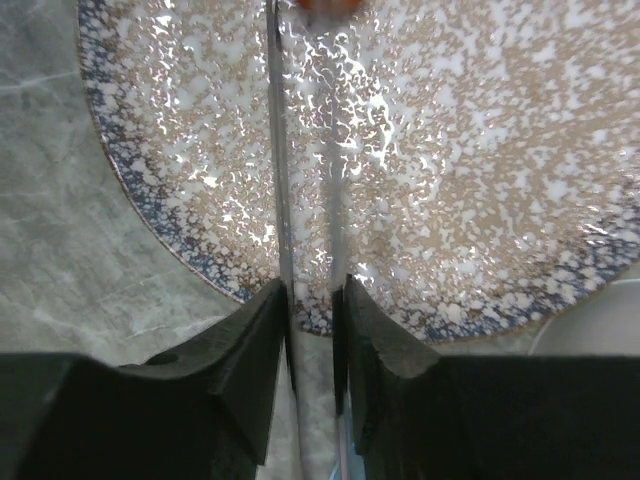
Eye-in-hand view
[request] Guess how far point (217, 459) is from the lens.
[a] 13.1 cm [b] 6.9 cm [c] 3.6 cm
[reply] b
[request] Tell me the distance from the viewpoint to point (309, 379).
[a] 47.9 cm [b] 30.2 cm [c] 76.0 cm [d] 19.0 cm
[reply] d
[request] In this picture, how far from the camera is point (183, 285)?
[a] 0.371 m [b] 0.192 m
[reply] b
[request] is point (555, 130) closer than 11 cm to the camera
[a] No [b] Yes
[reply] a
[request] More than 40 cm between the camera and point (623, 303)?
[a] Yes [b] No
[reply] b
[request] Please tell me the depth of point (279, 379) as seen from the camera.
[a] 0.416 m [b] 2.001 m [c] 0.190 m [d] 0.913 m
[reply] c
